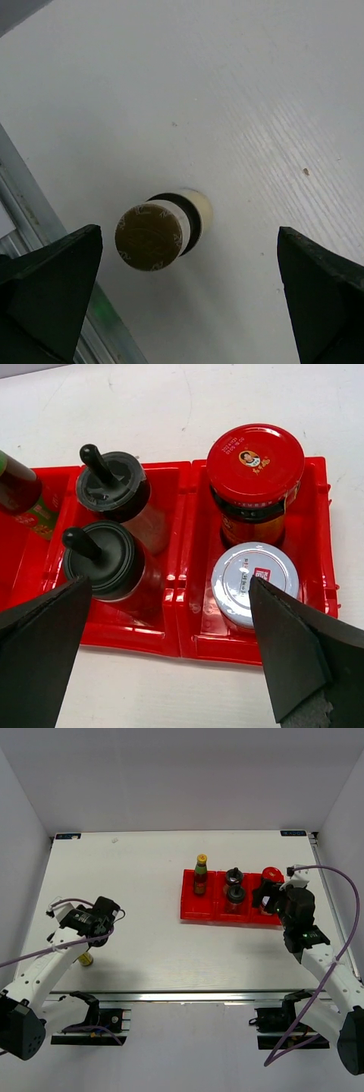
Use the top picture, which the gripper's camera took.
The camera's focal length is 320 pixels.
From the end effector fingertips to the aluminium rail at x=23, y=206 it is 0.220 m.
